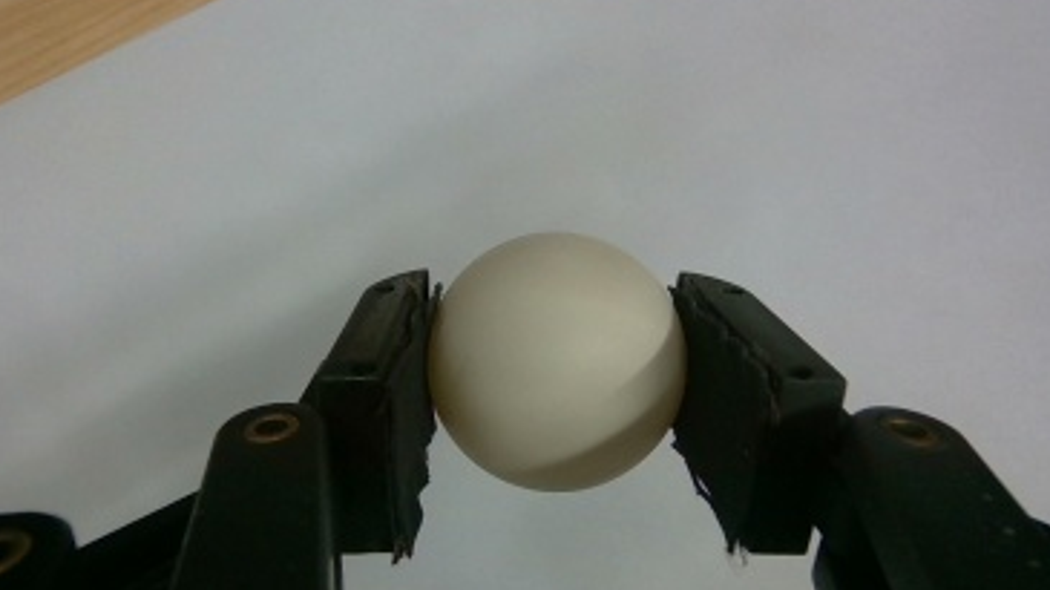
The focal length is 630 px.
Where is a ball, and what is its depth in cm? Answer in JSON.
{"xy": [556, 352], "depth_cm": 8.4}
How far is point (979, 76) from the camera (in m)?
0.277
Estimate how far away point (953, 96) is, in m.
0.273
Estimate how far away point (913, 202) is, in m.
0.255
